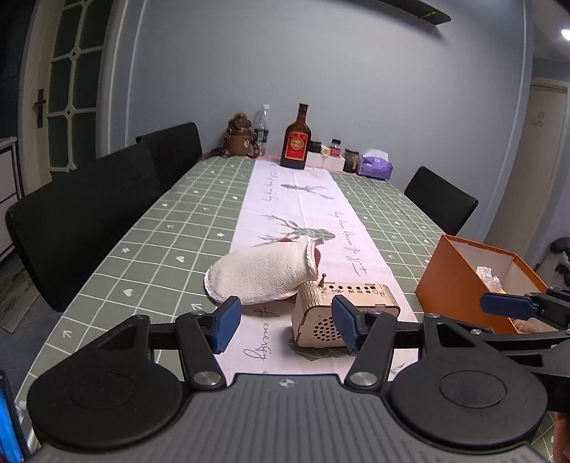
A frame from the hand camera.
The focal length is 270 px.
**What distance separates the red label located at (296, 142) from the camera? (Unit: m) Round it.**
0.94 m

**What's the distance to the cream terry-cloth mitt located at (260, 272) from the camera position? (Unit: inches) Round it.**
14 in

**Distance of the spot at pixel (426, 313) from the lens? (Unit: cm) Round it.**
37 cm

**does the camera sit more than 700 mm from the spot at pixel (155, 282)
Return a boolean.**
false

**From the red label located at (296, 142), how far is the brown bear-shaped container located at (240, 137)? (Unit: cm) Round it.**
23 cm

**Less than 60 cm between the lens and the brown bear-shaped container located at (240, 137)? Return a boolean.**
false

